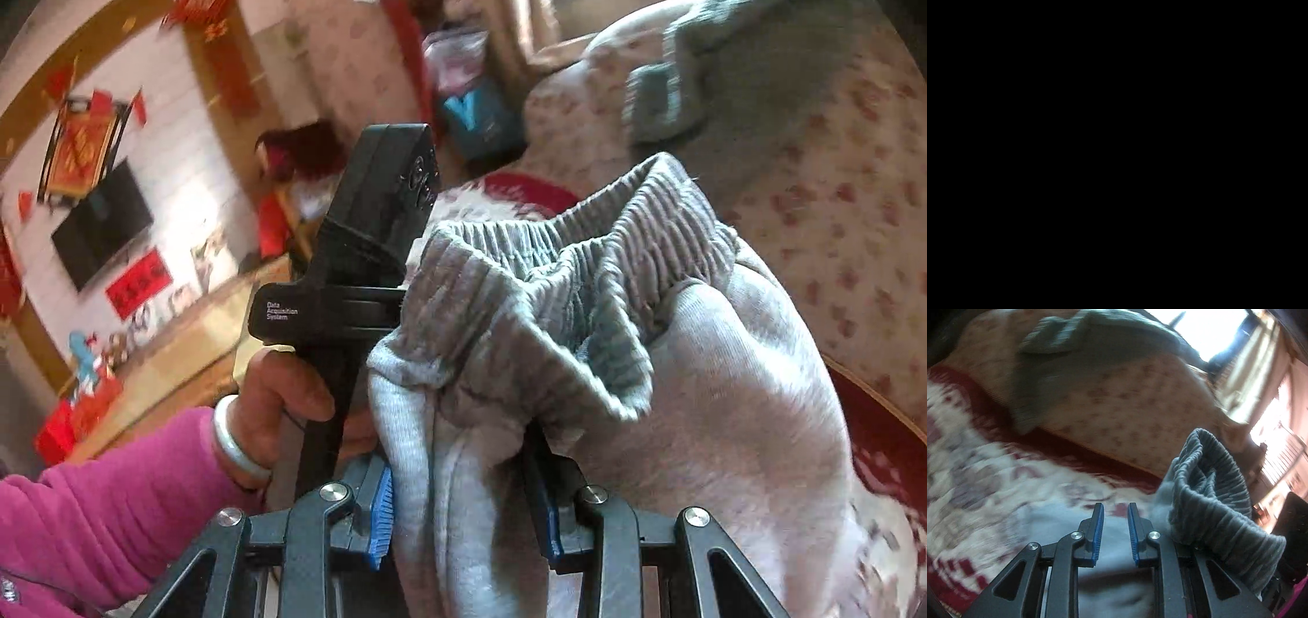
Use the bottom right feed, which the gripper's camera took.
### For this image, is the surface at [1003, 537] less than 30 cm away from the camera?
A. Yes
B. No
A

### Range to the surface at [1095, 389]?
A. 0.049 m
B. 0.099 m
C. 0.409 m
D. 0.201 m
C

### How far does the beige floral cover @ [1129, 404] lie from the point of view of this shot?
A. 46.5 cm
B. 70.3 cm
A

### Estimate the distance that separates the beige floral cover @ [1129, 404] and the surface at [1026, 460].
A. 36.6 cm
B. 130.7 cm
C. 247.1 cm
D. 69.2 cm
A

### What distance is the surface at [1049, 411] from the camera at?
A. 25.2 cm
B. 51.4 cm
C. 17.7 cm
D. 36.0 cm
D

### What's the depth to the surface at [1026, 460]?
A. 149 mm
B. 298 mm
B

